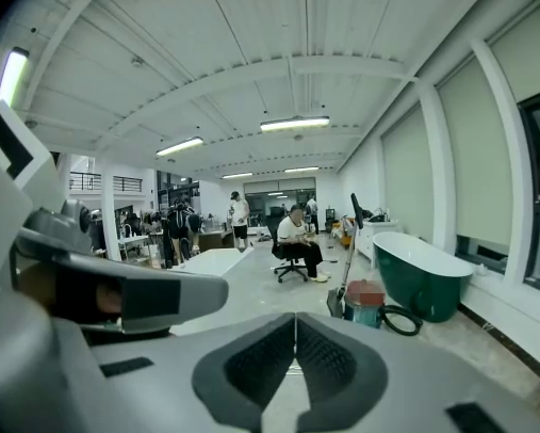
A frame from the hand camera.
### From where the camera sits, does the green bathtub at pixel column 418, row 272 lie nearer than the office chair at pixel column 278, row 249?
Yes

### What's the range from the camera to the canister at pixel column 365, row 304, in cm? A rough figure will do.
91

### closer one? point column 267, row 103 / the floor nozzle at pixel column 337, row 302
floor nozzle at pixel column 337, row 302

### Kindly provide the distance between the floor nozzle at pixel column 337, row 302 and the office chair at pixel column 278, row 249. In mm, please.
1355

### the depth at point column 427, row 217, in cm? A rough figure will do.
158

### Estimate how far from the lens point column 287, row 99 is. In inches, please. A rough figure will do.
93

